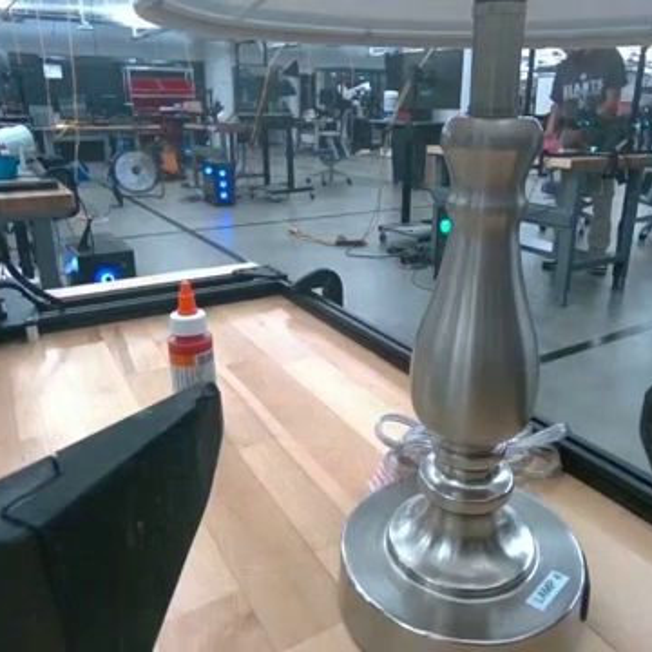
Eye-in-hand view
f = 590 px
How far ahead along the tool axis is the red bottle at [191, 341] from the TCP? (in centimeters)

32.6 cm

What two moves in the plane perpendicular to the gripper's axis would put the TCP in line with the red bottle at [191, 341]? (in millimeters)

left: 148 mm and down: 116 mm

